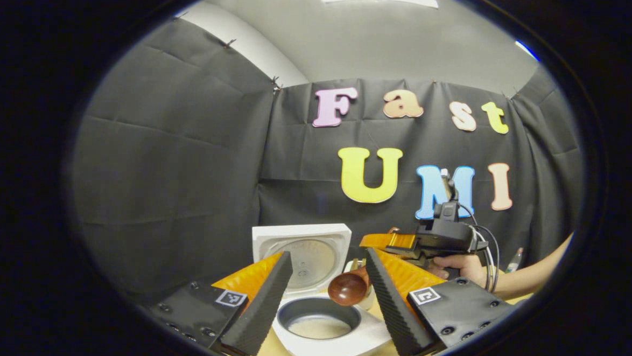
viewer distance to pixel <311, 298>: 405 millimeters
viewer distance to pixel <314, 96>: 1122 millimeters
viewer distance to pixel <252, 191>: 999 millimeters
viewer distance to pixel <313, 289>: 418 millimeters
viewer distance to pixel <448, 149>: 737 millimeters
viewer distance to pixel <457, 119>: 721 millimeters
